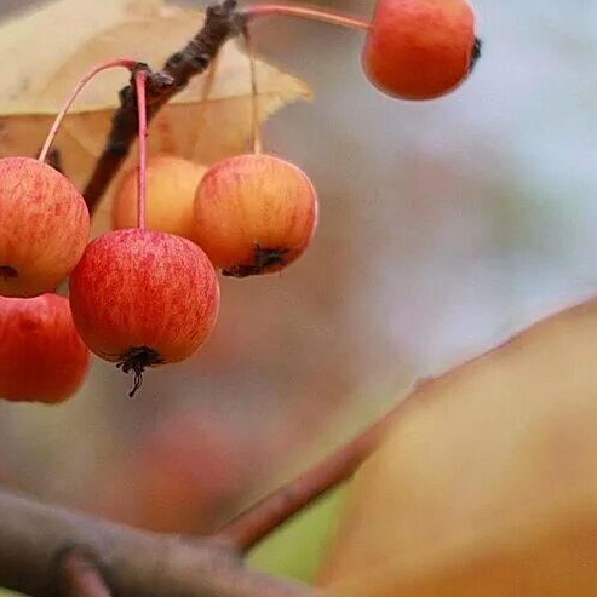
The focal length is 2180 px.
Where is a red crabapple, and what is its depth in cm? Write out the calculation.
Position in the image: (143, 298)
Endpoints: (69, 296), (217, 303)
Size in the image = sqrt((217 - 69)**2 + (303 - 296)**2) = 148 px
Actual size ~ 1.5 cm
Distance from the camera = focal length * actual size / size in the image = 2180 * 1.5 / 148 = 22.1 cm
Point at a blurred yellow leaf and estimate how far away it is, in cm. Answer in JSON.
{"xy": [39, 80], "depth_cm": 25.6}
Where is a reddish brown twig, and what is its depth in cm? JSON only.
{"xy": [99, 184], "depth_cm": 24.0}
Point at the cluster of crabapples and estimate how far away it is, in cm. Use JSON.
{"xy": [164, 224], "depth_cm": 23.9}
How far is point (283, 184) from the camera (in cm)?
22.8
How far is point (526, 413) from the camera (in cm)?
19.7
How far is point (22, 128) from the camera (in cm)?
25.7
